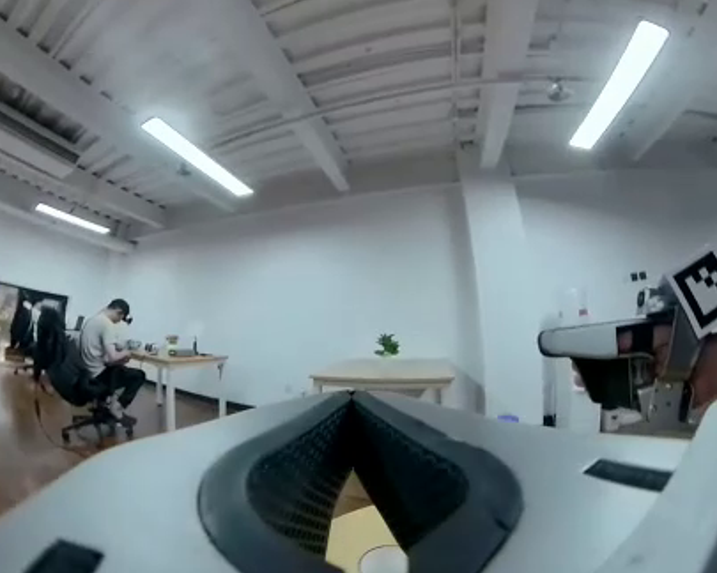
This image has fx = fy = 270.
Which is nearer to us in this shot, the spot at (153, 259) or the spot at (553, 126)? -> the spot at (553, 126)
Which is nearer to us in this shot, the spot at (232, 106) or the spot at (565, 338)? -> the spot at (565, 338)
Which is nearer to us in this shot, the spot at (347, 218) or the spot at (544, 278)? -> the spot at (544, 278)
